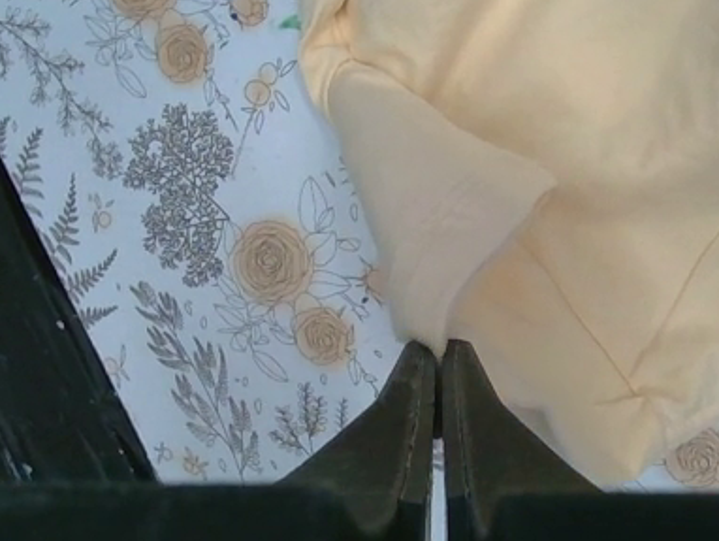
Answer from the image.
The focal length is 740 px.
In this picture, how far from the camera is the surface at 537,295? Roughly 29.3cm.
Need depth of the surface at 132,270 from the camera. 37.6cm, roughly.
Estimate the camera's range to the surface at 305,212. Roughly 34.2cm from the viewpoint.
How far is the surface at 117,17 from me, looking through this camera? 36.4cm, roughly.
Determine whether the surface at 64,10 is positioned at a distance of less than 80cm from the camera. Yes
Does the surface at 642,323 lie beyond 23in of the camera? No
